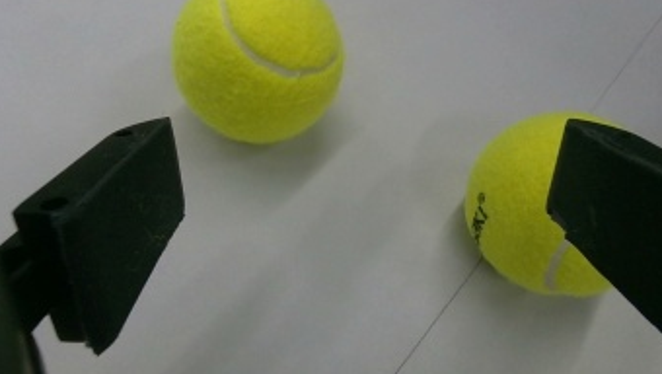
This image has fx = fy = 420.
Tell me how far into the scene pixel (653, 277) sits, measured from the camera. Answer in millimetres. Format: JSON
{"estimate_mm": 70}
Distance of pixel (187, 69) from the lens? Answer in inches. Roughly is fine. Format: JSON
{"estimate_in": 6}
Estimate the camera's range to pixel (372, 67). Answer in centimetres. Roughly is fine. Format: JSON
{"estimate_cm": 22}
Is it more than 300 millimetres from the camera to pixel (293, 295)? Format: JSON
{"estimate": false}
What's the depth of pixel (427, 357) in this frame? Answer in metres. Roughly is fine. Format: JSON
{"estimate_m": 0.15}
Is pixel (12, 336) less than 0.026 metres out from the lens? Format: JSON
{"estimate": false}
